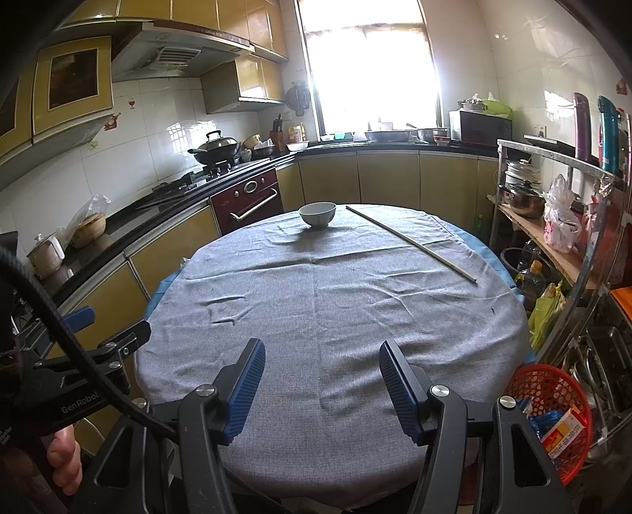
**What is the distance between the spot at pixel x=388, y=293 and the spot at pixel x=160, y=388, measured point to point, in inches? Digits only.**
17.0

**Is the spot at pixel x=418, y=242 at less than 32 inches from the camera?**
Yes

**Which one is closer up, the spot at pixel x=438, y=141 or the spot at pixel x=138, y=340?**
spot at pixel x=138, y=340

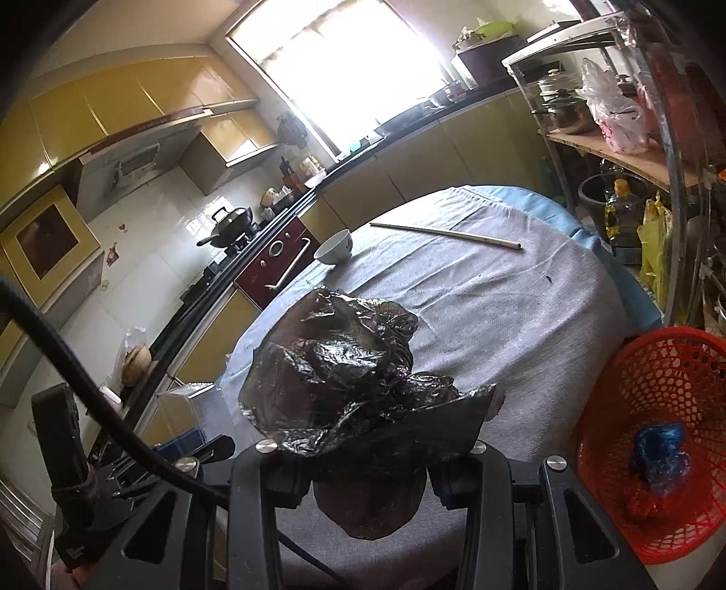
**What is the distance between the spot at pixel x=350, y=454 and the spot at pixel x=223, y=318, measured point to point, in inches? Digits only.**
36.7

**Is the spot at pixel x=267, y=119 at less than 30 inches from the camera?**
No

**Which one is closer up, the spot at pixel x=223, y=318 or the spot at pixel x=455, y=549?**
spot at pixel x=455, y=549

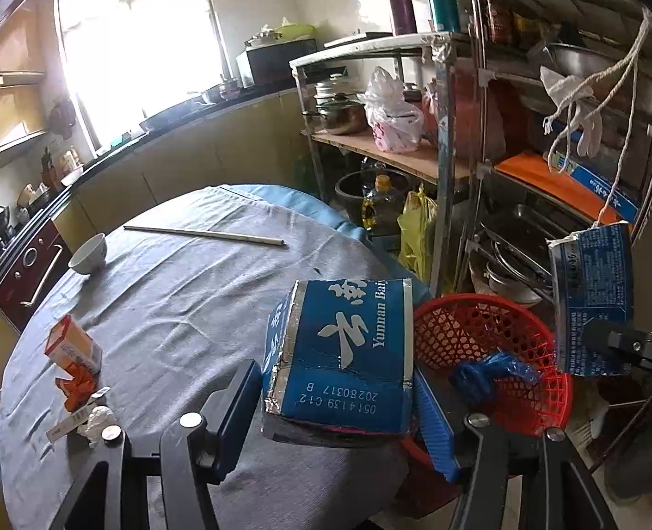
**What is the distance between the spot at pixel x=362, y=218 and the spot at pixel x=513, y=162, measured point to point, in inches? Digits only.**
23.4

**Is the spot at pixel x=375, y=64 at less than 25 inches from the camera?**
No

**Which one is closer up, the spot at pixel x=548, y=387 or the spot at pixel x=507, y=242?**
spot at pixel x=548, y=387

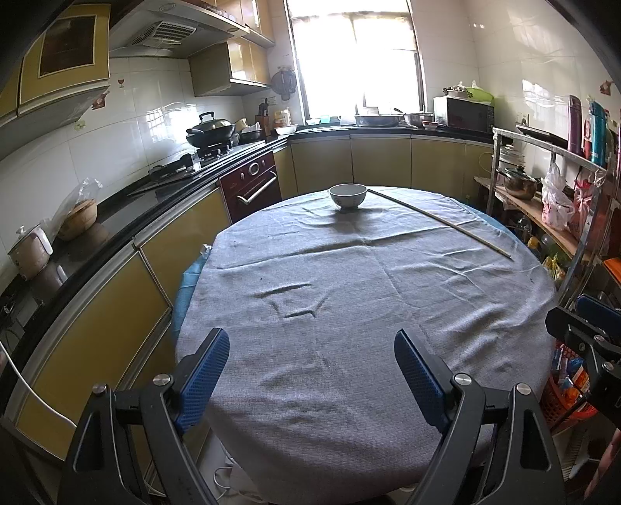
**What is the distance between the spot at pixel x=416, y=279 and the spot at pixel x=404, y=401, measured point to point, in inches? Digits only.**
9.4

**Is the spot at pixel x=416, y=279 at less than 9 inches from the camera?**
No

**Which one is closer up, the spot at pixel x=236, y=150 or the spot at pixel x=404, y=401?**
spot at pixel x=404, y=401

